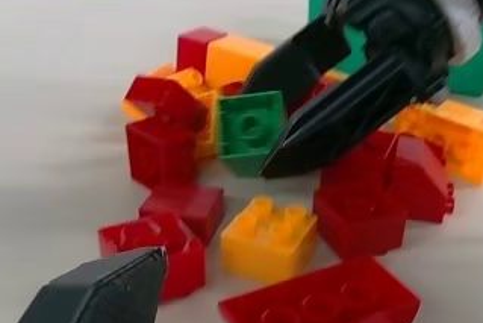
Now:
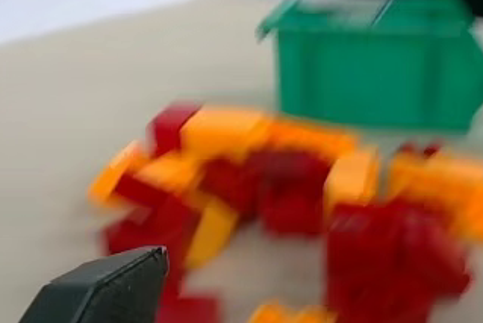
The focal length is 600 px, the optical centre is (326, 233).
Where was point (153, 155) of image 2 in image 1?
[178, 67]
